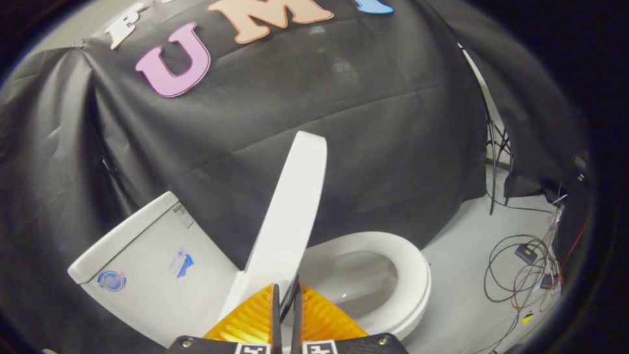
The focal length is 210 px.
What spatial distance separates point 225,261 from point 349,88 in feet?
2.26

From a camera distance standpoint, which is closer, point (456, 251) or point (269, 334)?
point (269, 334)

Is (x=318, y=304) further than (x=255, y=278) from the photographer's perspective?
No

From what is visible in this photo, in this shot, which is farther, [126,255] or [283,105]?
[283,105]

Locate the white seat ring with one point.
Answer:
(413,275)

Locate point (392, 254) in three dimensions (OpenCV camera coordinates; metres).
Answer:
(0.150, 0.159, 0.354)

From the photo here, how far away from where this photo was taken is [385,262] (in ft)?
1.23

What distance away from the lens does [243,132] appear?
0.66 m

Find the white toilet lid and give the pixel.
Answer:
(290, 210)

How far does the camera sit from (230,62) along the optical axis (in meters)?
0.58

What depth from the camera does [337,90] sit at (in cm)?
62.8

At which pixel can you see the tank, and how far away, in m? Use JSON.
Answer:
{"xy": [150, 268], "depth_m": 0.258}

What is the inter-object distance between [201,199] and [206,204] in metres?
0.03

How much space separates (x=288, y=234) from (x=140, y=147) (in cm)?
82.8

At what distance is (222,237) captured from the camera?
2.560ft

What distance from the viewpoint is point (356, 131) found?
666 millimetres

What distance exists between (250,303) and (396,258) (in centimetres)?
32.1

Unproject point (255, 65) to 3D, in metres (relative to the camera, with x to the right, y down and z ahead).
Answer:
(-0.175, -0.429, 0.596)

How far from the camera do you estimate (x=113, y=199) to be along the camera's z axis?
1.568 feet

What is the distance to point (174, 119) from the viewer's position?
2.071 ft
